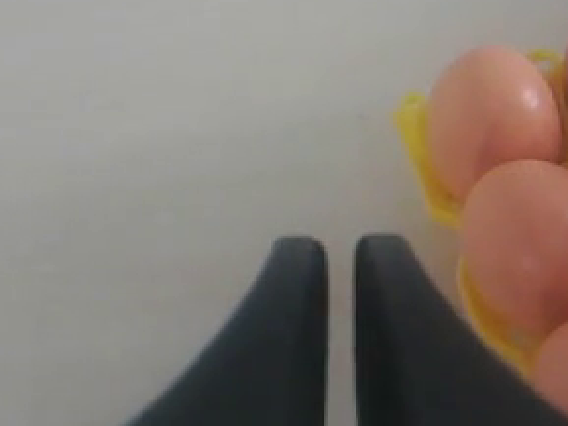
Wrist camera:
The camera's distance to the spot at (x=238, y=150) comes out to 335 mm.
The distance of the spot at (x=262, y=348) from the spot at (x=105, y=158) is about 266 mm.
A straight line from the spot at (x=240, y=130) to the spot at (x=238, y=150) would be 10 mm long.
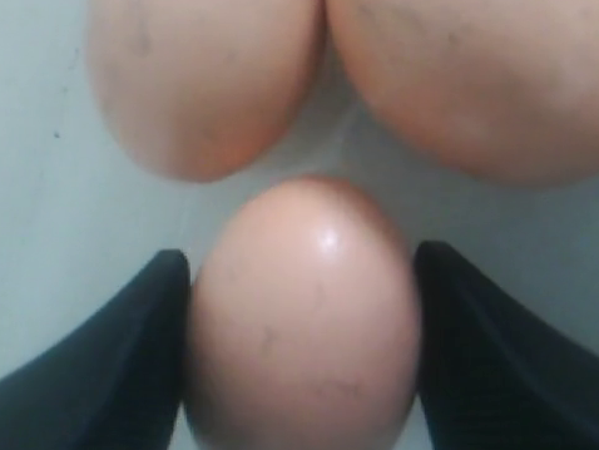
The camera's distance to the spot at (x=575, y=426) comes out to 67 mm.
The distance of the spot at (x=575, y=426) from the spot at (x=38, y=158) is about 130 mm.
A straight line from the spot at (x=415, y=115) to the spot at (x=565, y=384) would be 41 mm long.
